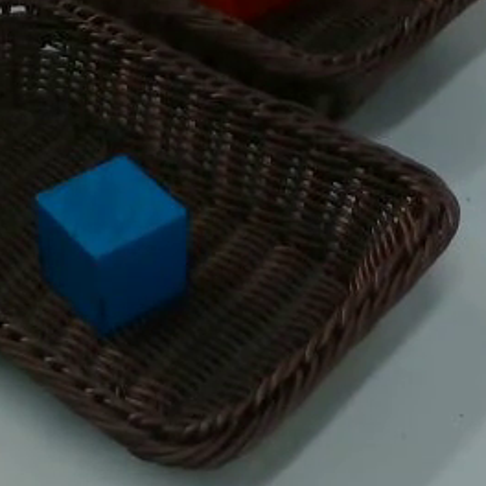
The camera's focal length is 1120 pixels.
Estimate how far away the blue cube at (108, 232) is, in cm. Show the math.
Real size ≈ 7.0 cm
Opposite edges: (78, 176), (152, 312)
Apparent size = √((152 - 78)² + (312 - 176)²) = 155 px
Distance = focal length · real size / apparent size = 1120 · 7.0 / 155 = 50.6 cm
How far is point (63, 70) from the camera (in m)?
0.606
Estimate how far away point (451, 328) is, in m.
0.515
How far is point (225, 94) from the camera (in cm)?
53.9
